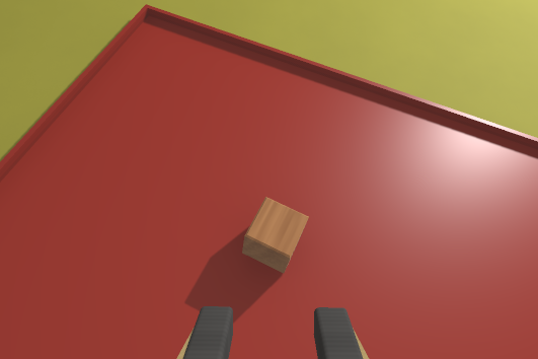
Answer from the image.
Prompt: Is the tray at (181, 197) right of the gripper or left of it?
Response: I'm going with left.

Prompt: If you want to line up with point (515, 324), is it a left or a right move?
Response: Right, no doubt.

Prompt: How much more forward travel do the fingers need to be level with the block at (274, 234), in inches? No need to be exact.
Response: I'd say 4 inches.

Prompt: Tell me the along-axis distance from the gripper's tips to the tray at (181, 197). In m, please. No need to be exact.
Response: I'd say 0.13 meters.

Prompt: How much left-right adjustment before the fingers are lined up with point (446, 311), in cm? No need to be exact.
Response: Approximately 9 centimeters right.

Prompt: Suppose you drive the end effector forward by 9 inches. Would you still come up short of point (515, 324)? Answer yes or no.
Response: no

